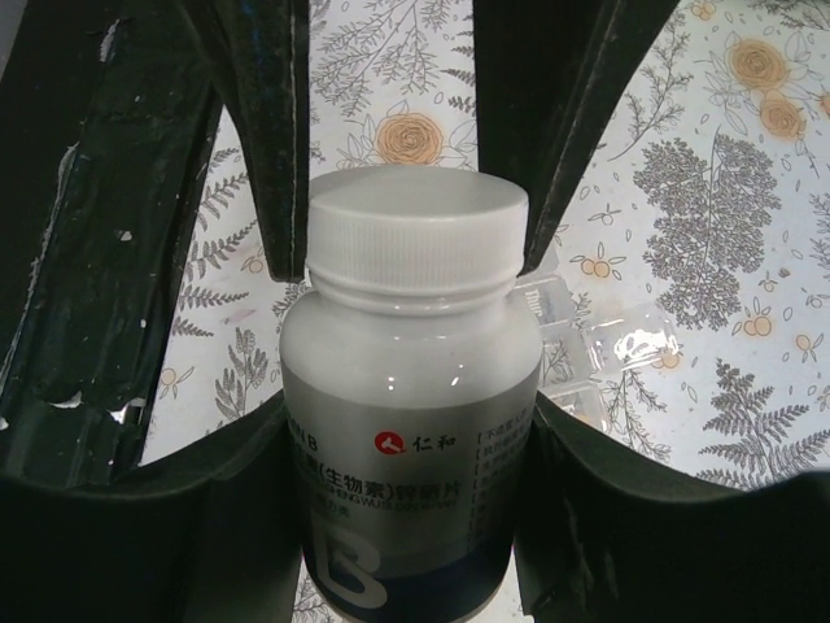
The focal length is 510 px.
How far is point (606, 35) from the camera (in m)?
0.073
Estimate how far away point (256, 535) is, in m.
0.087
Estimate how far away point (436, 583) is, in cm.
9.6
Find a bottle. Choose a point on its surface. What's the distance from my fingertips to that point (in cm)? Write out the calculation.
Where the fingertips would meet: pixel (410, 382), depth ≈ 14.9 cm
Bottle: pixel (410, 344), depth ≈ 7.9 cm
Ahead = object depth - fingertip depth = 7.9 - 14.9 = -7.0 cm
Right of the fingertips ≈ 0.1 cm
Down from the fingertips ≈ -1.5 cm
Distance = √(ahead² + right² + down²) = √((-7.0)² + 0.1² + (-1.5)²) = 7.2 cm
